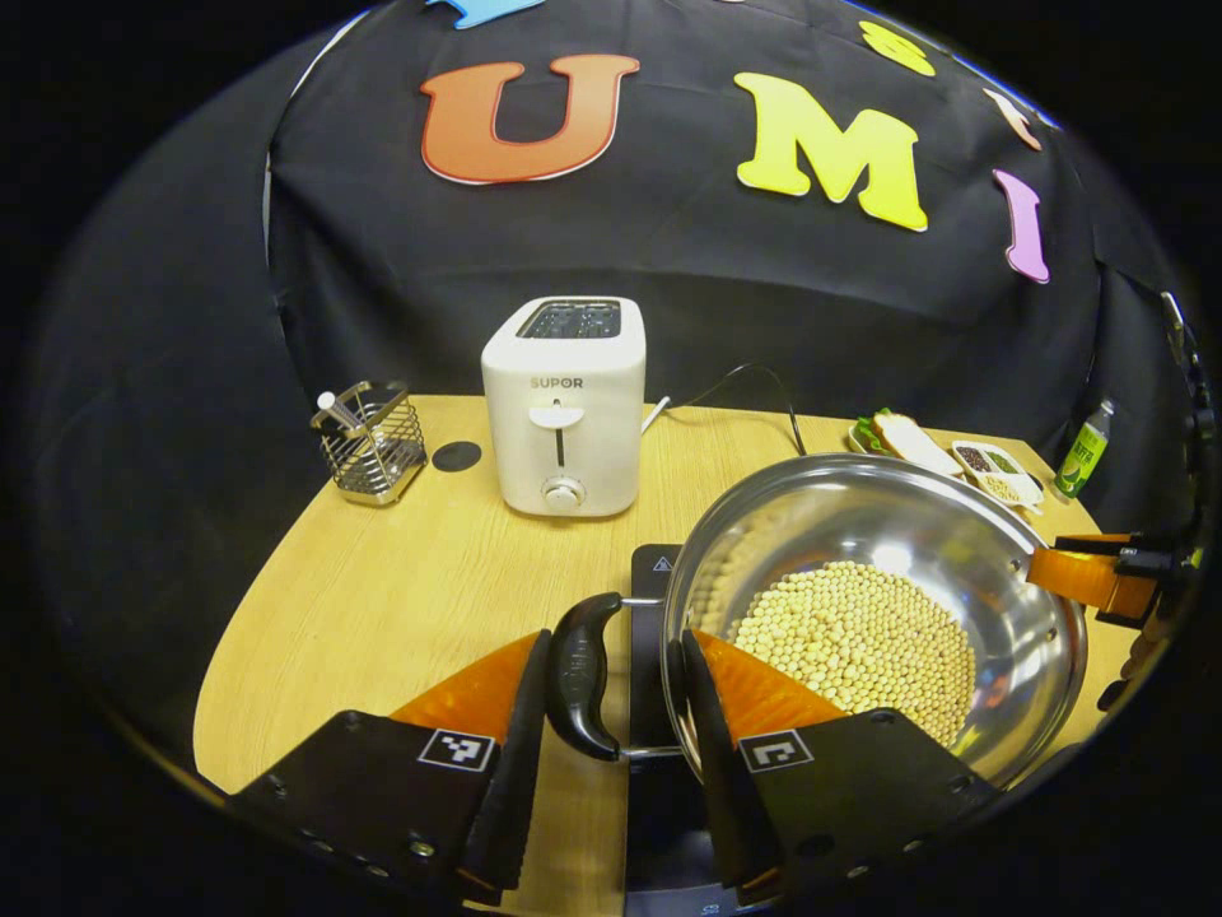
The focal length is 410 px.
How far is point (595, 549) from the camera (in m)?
0.33
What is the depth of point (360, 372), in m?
0.57
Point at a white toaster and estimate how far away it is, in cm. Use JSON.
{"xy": [565, 352], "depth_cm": 27.8}
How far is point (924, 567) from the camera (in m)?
0.22
